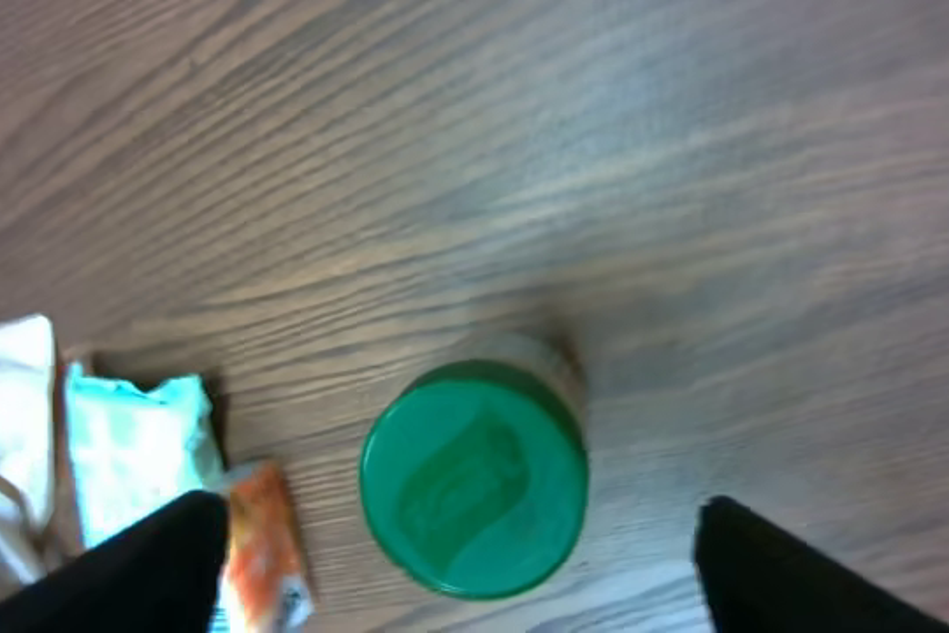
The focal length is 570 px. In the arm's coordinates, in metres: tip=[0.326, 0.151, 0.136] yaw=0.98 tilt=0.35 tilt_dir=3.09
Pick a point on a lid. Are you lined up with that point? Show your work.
Lid: pixel (473, 479)
Where the gripper would land: (495, 442)
Error right in the picture ≈ -0.005 m
Error up in the picture ≈ -0.009 m
Picture right, in the arm's axes = (cos(yaw), sin(yaw)) = (cos(0.98), sin(0.98)) = (0.557, 0.830)
Picture up, in the arm's axes = (-sin(yaw), cos(yaw)) = (-0.830, 0.557)
Move = error right * picture right + error up * picture up = -0.005 * (0.557, 0.830) + (-0.009) * (-0.830, 0.557) = (0.005, -0.009) m
Goal = tip + move = (0.326, 0.151) + (0.005, -0.009) = (0.331, 0.142) m
Distance to move = sqrt(0.005^2 + (-0.009)^2) = 0.010 m
Lined up (within 0.02 m)? 0.010 < 0.02, so yes
